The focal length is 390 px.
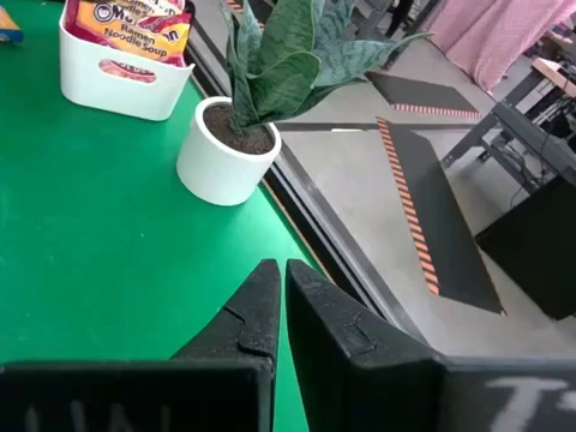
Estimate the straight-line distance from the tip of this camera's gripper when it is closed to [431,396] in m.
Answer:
0.073

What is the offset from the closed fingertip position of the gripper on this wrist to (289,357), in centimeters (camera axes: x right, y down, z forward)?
(0.0, 10.5, 23.6)

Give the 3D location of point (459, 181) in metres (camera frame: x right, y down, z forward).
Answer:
(1.180, -0.238, 2.837)

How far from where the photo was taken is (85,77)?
0.384 metres

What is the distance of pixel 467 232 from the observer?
2448mm

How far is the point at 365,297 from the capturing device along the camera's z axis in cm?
41.6

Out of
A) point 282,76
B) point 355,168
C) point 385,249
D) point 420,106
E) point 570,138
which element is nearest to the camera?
point 282,76

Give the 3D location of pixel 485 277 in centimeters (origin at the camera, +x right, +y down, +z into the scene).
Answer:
(106.3, 33.5, 222.2)

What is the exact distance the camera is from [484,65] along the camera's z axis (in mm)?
4481

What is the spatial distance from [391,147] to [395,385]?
2.787 m

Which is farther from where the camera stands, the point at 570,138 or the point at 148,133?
the point at 570,138

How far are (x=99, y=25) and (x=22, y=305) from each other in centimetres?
28.3

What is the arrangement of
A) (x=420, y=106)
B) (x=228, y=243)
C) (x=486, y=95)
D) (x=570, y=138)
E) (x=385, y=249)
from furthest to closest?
1. (x=486, y=95)
2. (x=420, y=106)
3. (x=570, y=138)
4. (x=385, y=249)
5. (x=228, y=243)

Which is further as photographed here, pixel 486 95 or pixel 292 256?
pixel 486 95

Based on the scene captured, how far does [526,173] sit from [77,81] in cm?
285.8

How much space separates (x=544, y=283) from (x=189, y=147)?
7.917 feet

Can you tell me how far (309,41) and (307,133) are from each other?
2.051 m

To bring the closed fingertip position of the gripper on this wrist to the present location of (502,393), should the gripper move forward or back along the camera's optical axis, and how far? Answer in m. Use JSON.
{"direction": "back", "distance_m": 0.071}

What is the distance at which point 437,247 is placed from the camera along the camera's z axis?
2.187m

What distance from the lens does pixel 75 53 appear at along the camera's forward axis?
14.25 inches

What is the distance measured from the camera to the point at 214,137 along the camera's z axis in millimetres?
381

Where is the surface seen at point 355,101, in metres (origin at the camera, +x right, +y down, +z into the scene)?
(0.488, -0.837, 2.921)

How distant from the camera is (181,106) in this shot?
0.497 meters

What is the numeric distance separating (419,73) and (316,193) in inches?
105.33

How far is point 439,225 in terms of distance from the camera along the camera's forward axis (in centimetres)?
234.8

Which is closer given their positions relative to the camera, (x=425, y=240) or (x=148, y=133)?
(x=148, y=133)

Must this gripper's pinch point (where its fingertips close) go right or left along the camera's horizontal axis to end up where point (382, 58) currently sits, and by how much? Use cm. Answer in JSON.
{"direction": "right", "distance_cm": 7.6}
